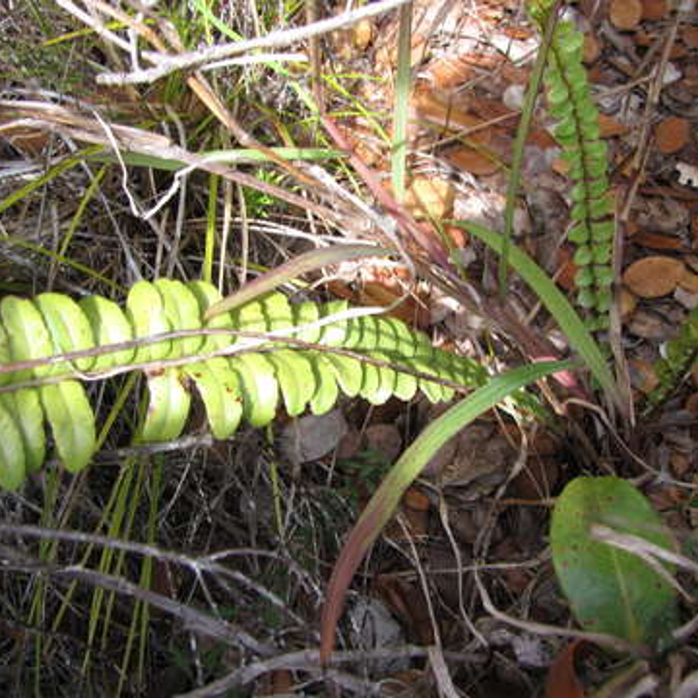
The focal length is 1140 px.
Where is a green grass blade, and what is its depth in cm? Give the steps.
Position in the image: (410, 474)
Edge pixels: (320, 656), (549, 361)
Size in pixels = √((549 - 320)² + (656 - 361)²) = 373 px
Actual size ≈ 23.0 cm
Distance = focal length × actual size / size in pixels = 1140 × 23.0 / 373 = 70.3 cm
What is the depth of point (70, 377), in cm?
67.6
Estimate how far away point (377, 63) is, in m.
1.031
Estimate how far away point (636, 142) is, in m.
0.986
